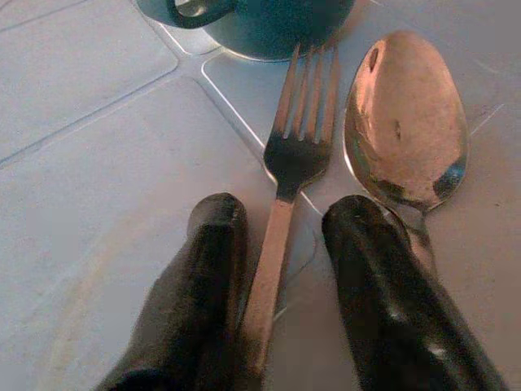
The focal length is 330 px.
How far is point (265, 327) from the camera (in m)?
0.082
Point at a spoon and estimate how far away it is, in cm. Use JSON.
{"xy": [407, 121], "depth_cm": 10.7}
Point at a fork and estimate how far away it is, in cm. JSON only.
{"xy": [301, 121], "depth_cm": 12.1}
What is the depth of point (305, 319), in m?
0.089
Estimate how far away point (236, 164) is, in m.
0.113
